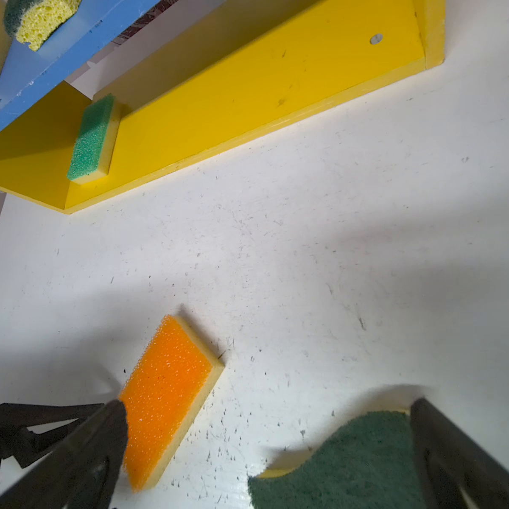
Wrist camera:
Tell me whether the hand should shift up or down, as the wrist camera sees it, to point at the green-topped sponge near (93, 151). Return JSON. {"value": "up"}
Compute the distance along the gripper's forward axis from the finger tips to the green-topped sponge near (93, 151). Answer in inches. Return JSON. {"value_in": 13.5}
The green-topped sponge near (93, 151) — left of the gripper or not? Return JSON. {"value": true}
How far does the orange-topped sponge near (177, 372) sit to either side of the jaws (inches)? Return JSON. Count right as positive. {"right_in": -2.9}
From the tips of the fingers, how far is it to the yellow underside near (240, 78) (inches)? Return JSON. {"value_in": 12.1}
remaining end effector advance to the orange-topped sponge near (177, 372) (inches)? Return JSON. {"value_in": 4.3}
